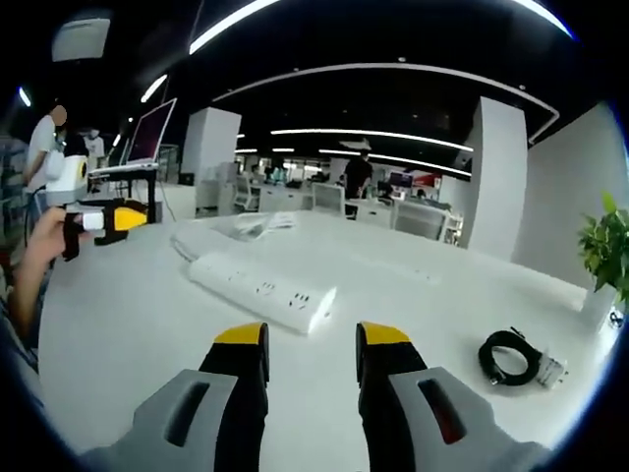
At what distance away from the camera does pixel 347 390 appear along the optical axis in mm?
141

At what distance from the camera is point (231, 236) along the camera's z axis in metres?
0.51

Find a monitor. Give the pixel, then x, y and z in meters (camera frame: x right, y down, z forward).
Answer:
(152,132), at (-0.588, -0.379, 0.526)

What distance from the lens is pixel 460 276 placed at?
458 mm

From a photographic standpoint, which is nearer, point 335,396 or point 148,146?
point 335,396

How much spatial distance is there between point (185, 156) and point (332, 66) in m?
3.80

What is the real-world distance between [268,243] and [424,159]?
4.93 metres

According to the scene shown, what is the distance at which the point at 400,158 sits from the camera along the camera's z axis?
4.42 meters

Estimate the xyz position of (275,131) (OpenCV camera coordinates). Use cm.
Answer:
(-93.8, -264.7, 478.5)

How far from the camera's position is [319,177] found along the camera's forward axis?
478.5cm

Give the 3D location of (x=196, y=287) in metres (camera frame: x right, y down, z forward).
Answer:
(-0.168, 0.076, 0.261)

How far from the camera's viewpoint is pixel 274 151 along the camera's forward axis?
4936mm

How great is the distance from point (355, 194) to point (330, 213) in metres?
1.01

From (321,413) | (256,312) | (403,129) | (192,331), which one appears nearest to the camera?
(321,413)

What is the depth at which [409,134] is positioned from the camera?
3.78 metres

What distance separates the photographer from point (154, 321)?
166 millimetres

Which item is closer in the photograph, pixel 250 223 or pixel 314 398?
pixel 314 398

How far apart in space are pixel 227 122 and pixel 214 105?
1.963 feet
